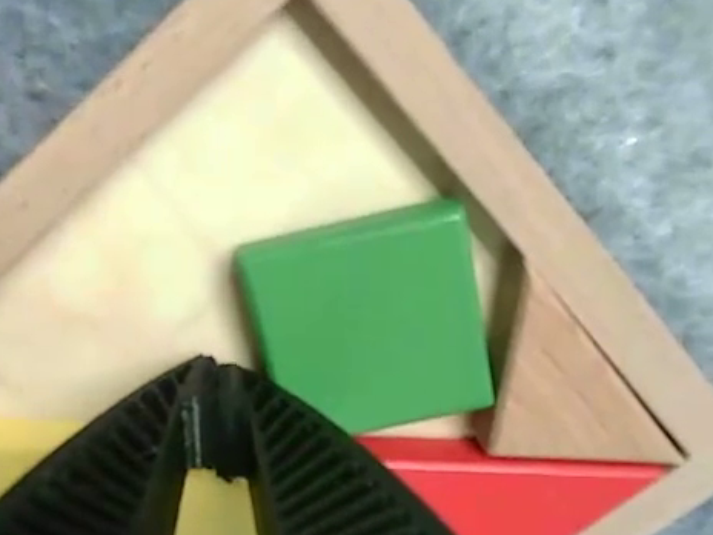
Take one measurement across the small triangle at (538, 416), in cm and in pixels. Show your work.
Real size ≈ 2.3 cm
Opposite edges: (492, 452), (609, 362)
Apparent size = √((609 - 492)² + (452 - 362)²) = 148 px
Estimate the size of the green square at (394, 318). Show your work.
Real size ≈ 3.4 cm
Opposite edges: (261, 347), (478, 300)
Apparent size = √((478 - 261)² + (347 - 300)²) = 222 px
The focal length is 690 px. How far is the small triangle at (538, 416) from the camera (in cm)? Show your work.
Distance from the camera = focal length · real size / apparent size = 690 · 2.3 / 148 = 10.7 cm
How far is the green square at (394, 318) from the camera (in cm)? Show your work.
Distance from the camera = focal length · real size / apparent size = 690 · 3.4 / 222 = 10.6 cm
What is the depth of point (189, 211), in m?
0.108
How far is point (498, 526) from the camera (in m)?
0.119
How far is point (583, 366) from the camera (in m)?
0.110
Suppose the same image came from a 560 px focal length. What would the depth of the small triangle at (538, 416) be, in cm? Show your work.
Distance from the camera = focal length · real size / apparent size = 560 · 2.3 / 148 = 8.7 cm
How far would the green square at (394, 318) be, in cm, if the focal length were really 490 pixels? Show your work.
Distance from the camera = focal length · real size / apparent size = 490 · 3.4 / 222 = 7.5 cm
